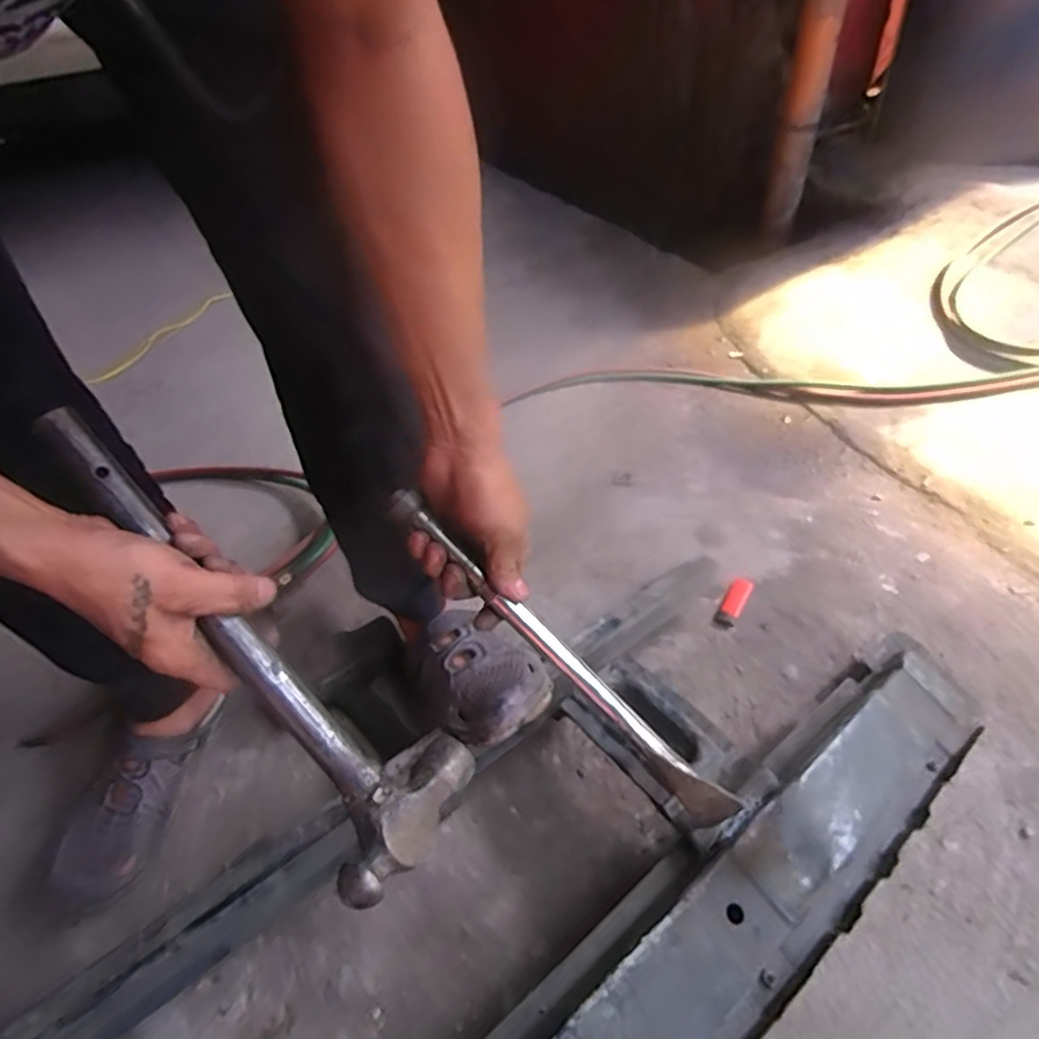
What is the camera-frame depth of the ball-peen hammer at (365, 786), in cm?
41.5
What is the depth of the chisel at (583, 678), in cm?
49.2
